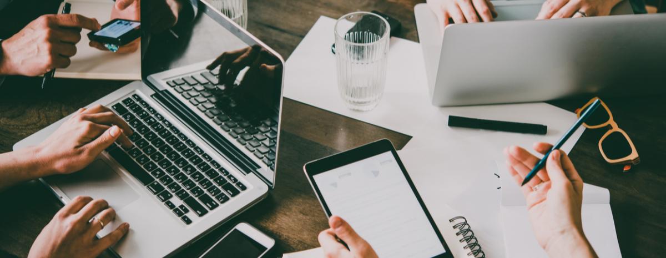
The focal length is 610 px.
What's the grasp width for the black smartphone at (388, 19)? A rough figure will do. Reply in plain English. The true width of the black smartphone at (388, 19) is 6cm.
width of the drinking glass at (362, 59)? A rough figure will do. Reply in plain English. To grasp the drinking glass at (362, 59), the gripper must open about 8cm.
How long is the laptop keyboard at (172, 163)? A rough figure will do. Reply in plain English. A ruler laid along the laptop keyboard at (172, 163) would read about 22cm.
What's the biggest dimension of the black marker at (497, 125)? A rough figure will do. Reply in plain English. The physical length of the black marker at (497, 125) comes to roughly 16cm.
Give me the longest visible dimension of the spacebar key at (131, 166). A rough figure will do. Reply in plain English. The real-world length of the spacebar key at (131, 166) comes to approximately 8cm.
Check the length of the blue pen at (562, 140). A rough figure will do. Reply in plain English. Lengthwise, the blue pen at (562, 140) comes in at around 14cm.
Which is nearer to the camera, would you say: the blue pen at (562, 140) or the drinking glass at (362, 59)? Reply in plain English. When the blue pen at (562, 140) and the drinking glass at (362, 59) are compared by distance to the camera, the closer is the blue pen.
